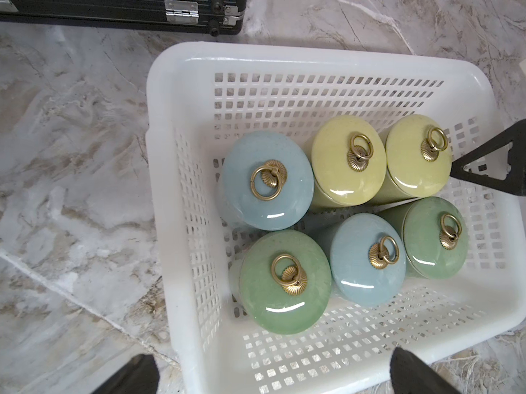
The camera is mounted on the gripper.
For alignment with the pale blue tea canister @ (264, 189), how should the TCP move across and up or down in its own frame? Use a full sentence.
=> To center the pale blue tea canister @ (264, 189) on the tool axis, the gripper moves 0.7 cm to the left and 2.6 cm up.
What translation of the gripper, in its own frame, lands the fingertips on the white lattice basket @ (223, 91)? Use a full sentence.
=> The three-part move needed to put the fingertips on the white lattice basket @ (223, 91) is 4.3 cm to the left, 8.9 cm up and 17.2 cm forward.
Side of the black case @ (214, 17) with respect to the end effector: left or right? Use a full sentence.
=> Relative to my fingers, the black case @ (214, 17) is on my left.
How far is the black case @ (214, 17) beyond where the jaws currently end, along the gripper axis? Use a full sentence.
=> The fingertips would come level with the black case @ (214, 17) after a forward move of 26.8 cm.
the depth at the pale blue tea canister @ (264, 189)? Use a full sentence.
=> Measured from the camera, the pale blue tea canister @ (264, 189) is 18.7 cm away.
